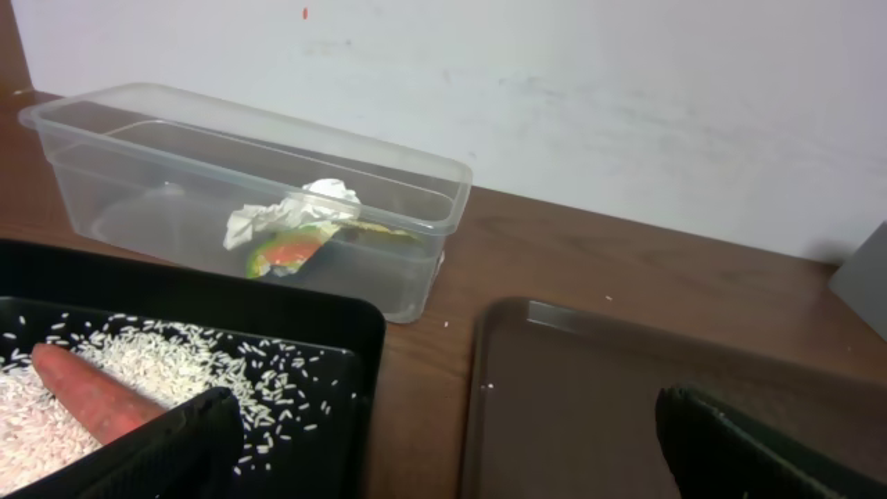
remaining stroke from fingertips to the brown serving tray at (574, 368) (millimeters) = 206
the brown serving tray L-R distance from jaws (millimeters) = right 100
